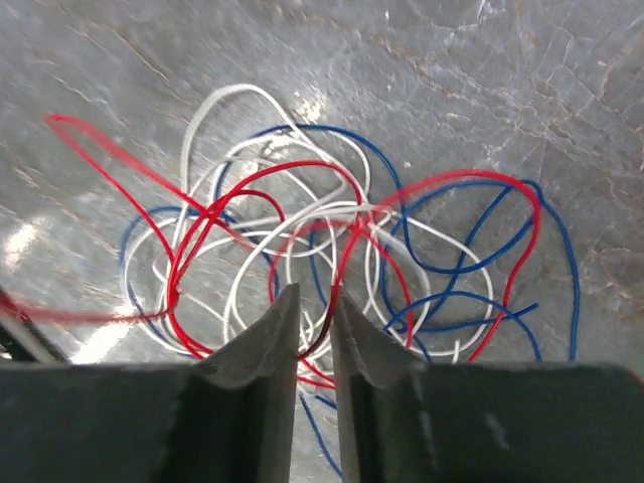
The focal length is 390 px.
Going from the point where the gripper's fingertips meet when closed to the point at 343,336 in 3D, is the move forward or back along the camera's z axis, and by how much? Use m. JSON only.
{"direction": "back", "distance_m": 0.053}

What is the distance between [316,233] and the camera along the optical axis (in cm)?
18.7

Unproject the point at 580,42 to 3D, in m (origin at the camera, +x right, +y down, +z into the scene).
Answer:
(0.102, -0.079, 0.153)

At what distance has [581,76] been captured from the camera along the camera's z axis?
155 mm

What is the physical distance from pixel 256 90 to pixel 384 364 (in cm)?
14.6

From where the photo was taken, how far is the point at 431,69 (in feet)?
0.54

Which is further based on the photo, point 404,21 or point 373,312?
point 373,312

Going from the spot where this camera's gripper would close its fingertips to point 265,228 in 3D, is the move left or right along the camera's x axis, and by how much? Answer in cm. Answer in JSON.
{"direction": "left", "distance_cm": 2.5}

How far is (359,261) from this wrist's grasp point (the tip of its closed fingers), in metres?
0.04

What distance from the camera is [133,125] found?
19.5 cm

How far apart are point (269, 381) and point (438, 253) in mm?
130

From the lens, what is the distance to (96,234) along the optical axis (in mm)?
210

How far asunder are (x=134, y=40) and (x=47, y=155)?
7.8cm

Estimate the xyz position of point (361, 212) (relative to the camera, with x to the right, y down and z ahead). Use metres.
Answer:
(0.019, -0.014, 0.180)

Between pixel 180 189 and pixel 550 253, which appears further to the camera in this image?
pixel 180 189

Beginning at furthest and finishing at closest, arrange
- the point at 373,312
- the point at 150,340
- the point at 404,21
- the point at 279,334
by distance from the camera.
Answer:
the point at 150,340 > the point at 373,312 > the point at 404,21 > the point at 279,334

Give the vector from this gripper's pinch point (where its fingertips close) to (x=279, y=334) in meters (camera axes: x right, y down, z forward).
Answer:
(-0.008, 0.002, -0.053)

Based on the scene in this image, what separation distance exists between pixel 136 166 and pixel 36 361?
139mm

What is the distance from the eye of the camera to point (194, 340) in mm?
210

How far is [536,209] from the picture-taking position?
167 millimetres

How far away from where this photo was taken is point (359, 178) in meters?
0.18

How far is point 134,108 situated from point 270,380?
0.581 ft

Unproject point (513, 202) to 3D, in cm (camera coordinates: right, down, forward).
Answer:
(8.3, -1.7, 16.8)

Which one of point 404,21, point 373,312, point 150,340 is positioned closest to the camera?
point 404,21

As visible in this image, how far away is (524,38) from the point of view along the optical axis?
156 mm

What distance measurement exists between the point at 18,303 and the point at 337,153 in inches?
8.14

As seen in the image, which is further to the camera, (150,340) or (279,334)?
(150,340)
